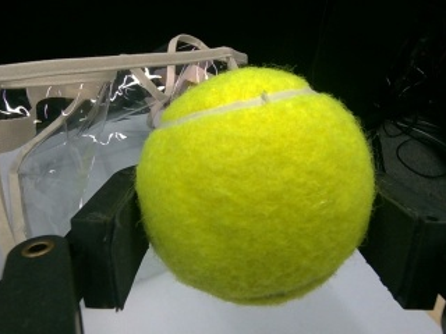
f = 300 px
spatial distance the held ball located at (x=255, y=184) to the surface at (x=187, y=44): 40.4 cm.
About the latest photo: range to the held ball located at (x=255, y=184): 6.2 cm.
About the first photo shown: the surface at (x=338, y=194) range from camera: 6.6 cm.
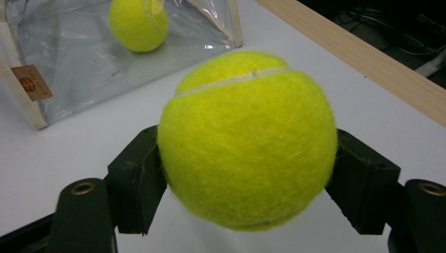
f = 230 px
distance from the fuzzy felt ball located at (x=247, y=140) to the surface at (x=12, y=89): 23.2 cm.
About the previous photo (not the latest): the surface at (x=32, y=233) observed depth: 32.6 cm.
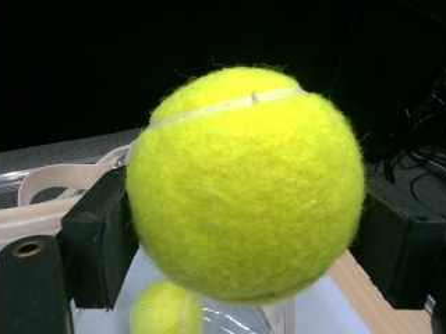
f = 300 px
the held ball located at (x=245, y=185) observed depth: 6.3 cm.
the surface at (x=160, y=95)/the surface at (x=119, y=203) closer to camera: The surface at (x=119, y=203).
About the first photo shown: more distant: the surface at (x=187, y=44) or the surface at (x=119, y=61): The surface at (x=187, y=44).
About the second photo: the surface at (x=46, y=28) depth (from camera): 31.0 cm.
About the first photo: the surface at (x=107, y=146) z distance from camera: 43.6 cm.
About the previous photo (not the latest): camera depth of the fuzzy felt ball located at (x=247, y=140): 6.3 cm.
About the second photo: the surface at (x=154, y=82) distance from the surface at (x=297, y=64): 17.7 cm.
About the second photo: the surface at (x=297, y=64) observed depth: 28.8 cm.
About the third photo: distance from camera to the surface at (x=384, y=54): 122.2 cm.
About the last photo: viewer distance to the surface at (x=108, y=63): 101.5 cm.
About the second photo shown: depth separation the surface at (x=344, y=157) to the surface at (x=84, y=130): 14.2 cm.
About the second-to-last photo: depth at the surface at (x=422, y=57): 131.2 cm.
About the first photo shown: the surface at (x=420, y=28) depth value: 146.0 cm.
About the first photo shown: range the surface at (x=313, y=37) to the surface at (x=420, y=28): 56.9 cm.
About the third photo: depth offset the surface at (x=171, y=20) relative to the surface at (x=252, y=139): 93.7 cm.
